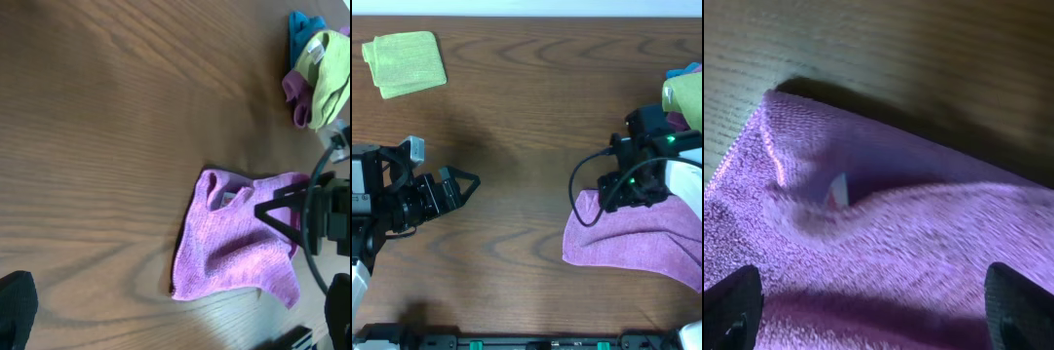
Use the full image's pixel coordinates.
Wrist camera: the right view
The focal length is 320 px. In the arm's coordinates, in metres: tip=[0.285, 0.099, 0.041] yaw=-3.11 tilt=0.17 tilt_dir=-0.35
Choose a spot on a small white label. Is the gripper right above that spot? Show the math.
Small white label: at (839, 190)
Going straight down, the gripper lands at: (885, 216)
Error right in the image ≈ -0.021 m
Error up in the image ≈ 0.010 m
Image right, in the arm's axes = (cos(yaw), sin(yaw)) = (cos(-3.11), sin(-3.11)) = (-1.000, -0.032)
Image up, in the arm's axes = (-sin(yaw), cos(yaw)) = (0.032, -1.000)
Move = error right × image right + error up × image up = -0.021 × (-1.000, -0.032) + 0.010 × (0.032, -1.000) = (0.021, -0.009) m
Target = tip + move = (0.285, 0.099) + (0.021, -0.009) = (0.306, 0.090) m
Distance to move = √(0.021² + (-0.009)²) = 0.023 m
Lined up (within 0.02 m)? 0.023 ≥ 0.02, so no
